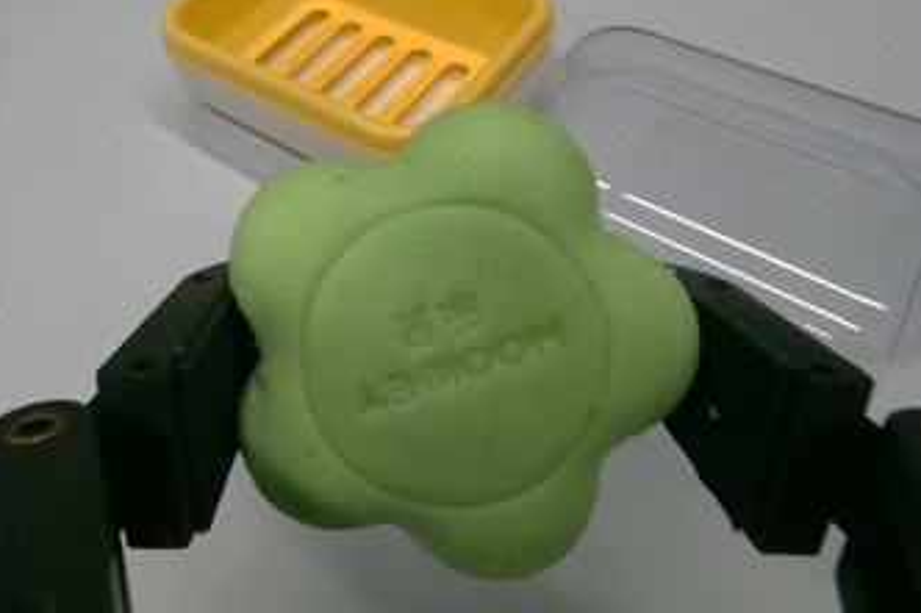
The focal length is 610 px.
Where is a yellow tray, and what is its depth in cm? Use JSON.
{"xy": [353, 37], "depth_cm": 25.0}
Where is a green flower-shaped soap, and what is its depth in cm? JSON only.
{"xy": [475, 328], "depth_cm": 7.1}
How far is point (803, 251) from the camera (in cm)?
18.8
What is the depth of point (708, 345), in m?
0.08
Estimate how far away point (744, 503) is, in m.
0.07
